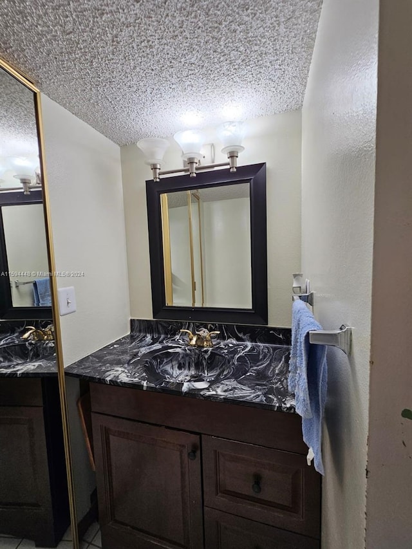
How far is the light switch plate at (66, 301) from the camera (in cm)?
108.7
